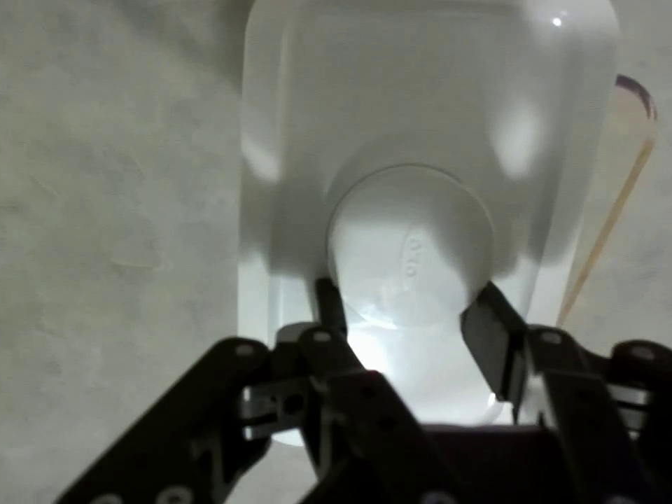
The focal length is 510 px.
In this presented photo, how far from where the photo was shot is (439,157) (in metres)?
0.19

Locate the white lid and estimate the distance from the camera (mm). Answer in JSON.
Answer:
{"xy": [414, 132], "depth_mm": 182}

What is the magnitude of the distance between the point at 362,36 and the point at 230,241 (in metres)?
0.22

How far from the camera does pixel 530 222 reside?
19.3 cm

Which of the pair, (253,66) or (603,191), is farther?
(603,191)

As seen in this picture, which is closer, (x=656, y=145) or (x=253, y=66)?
(x=253, y=66)

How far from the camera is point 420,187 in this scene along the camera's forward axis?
0.584 feet

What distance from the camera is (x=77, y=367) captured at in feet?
1.30

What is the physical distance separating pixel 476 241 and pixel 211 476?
118 mm

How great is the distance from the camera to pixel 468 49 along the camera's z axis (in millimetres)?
172

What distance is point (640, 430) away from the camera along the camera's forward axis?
0.12m

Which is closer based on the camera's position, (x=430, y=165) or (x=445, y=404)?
(x=430, y=165)

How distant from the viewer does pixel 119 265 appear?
14.50 inches

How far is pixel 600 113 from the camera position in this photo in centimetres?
18.4

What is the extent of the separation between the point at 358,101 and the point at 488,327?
86 mm

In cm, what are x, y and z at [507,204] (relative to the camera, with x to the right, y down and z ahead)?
(6.2, -1.7, 19.0)

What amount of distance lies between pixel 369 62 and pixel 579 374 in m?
0.12

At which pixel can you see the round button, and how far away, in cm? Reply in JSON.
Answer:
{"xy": [414, 245], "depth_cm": 17.8}

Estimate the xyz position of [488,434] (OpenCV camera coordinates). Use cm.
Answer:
(2.8, 3.4, 9.6)
